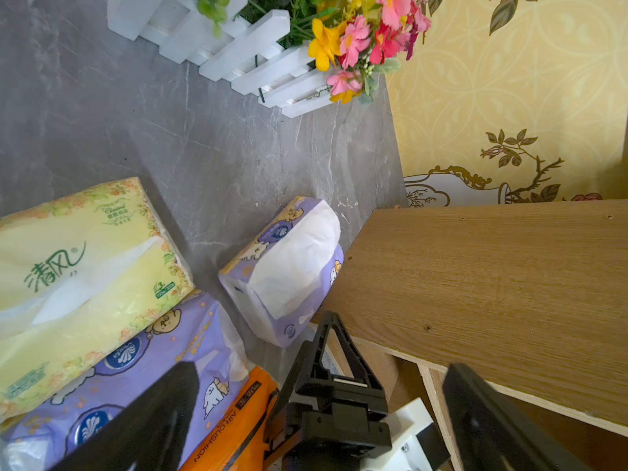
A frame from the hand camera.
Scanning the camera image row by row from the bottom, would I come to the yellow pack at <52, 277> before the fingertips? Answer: no
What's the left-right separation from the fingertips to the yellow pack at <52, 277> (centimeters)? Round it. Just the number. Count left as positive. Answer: 15
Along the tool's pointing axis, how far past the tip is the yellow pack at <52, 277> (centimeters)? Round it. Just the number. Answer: 6
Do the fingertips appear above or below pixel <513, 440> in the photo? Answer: above
